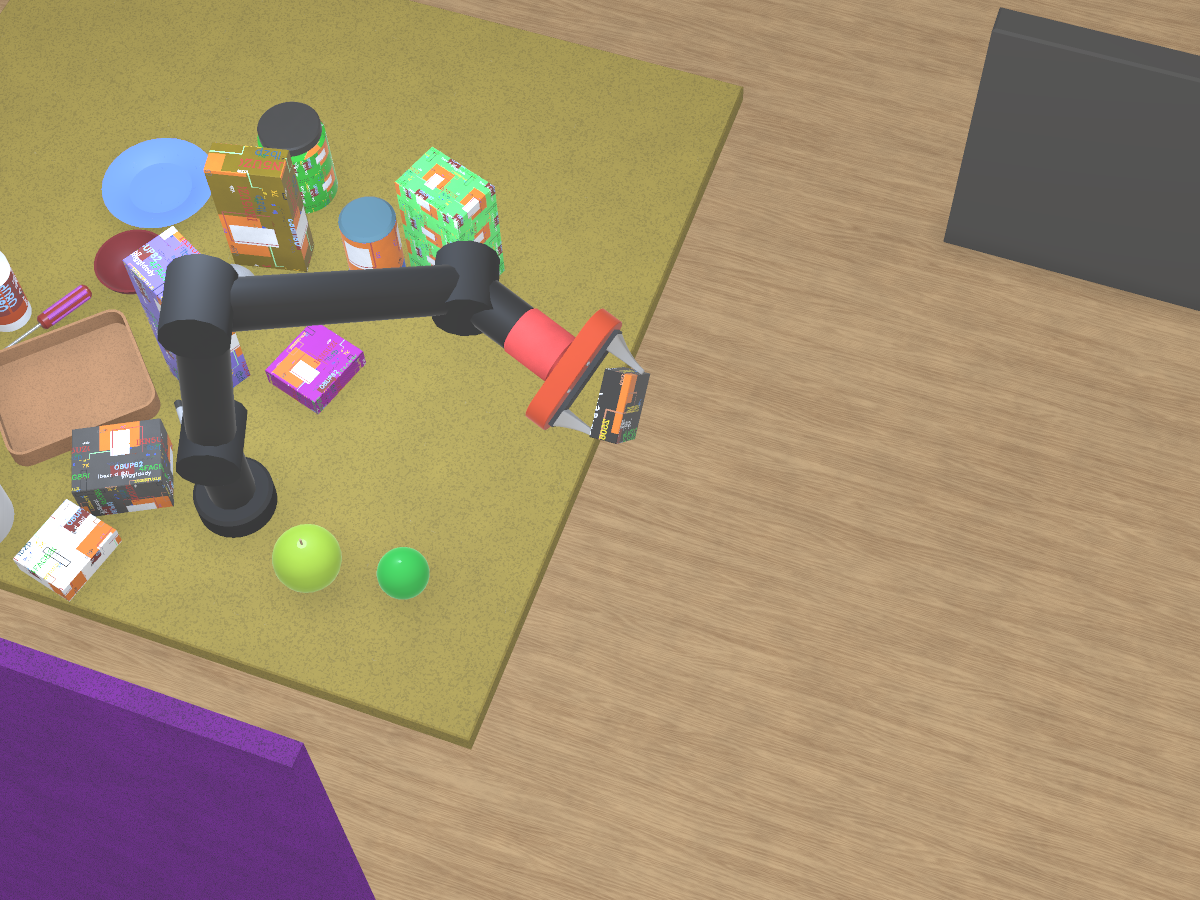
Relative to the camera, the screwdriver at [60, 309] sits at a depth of 2.2 m.
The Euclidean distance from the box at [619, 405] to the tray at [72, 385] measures 0.7 m.
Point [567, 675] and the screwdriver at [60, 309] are 1.0 m apart.
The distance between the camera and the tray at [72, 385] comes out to 2.1 m.
